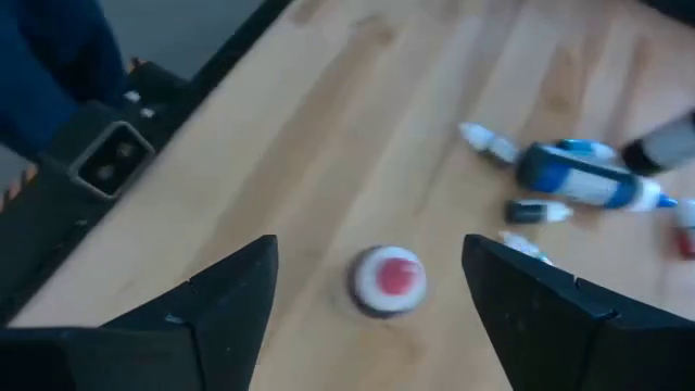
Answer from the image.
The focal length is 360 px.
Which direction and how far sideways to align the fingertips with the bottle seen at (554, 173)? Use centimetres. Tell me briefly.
Looks like 14.0 cm right.
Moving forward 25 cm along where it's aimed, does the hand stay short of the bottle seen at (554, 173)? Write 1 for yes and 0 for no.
0
